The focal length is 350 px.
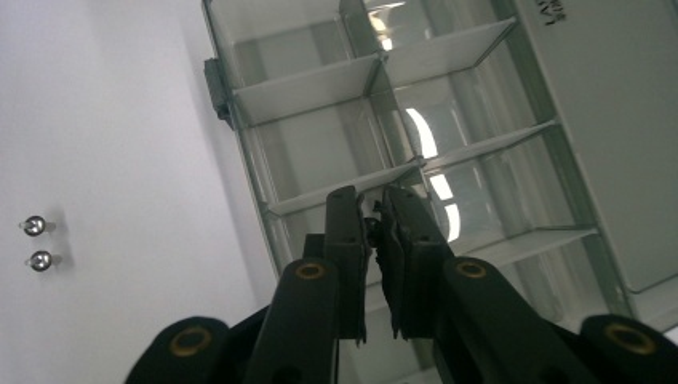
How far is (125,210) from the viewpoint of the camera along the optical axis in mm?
171

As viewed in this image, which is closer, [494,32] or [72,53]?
[494,32]

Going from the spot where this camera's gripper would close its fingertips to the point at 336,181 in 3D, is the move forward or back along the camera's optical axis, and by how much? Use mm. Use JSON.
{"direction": "forward", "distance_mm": 67}

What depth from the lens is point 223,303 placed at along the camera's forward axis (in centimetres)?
16.9

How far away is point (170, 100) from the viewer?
0.589ft

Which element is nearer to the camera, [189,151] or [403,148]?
[403,148]

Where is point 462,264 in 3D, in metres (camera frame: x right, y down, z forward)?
(0.026, 0.015, 0.072)

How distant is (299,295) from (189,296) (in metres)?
0.128

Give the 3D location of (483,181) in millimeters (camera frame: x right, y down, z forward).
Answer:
(78, -6, 185)

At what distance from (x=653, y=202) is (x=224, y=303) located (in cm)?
23.1

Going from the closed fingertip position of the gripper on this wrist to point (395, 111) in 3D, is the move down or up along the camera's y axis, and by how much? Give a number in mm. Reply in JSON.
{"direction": "up", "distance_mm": 41}

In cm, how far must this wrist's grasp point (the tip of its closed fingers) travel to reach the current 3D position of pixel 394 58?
7.9

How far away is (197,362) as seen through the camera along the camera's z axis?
0.164 feet

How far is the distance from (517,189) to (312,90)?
0.120m

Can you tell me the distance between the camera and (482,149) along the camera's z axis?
0.534 ft

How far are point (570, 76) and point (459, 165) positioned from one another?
0.263 ft

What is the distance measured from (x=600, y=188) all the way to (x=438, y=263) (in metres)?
0.162

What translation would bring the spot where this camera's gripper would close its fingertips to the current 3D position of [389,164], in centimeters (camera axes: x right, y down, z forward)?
(1.8, -2.1, 6.9)

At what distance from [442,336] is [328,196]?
0.050 meters

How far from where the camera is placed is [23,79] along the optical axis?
0.176 meters

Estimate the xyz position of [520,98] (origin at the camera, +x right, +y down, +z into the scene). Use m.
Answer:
(0.101, -0.052, 0.192)

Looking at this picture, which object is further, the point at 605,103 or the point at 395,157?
the point at 605,103

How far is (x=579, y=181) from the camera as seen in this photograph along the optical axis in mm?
147

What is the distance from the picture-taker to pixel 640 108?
193mm

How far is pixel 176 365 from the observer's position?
0.050 m
